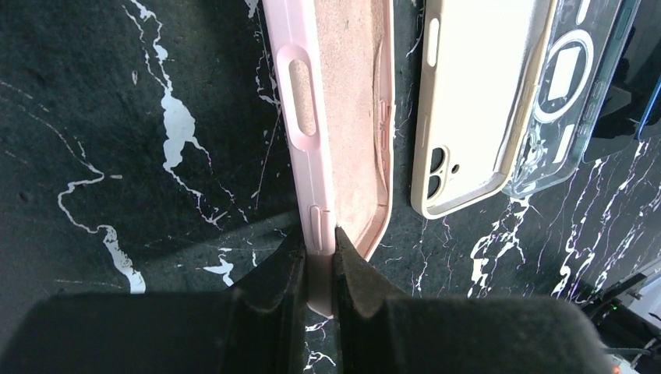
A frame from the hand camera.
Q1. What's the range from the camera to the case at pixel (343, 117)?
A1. 144 millimetres.

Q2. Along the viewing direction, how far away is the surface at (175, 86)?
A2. 117 millimetres.

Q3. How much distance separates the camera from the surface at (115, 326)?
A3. 32 millimetres.

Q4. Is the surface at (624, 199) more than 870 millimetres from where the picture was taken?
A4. No.

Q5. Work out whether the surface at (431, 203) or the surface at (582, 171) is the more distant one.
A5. The surface at (582, 171).

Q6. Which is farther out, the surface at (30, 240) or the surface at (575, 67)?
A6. The surface at (575, 67).

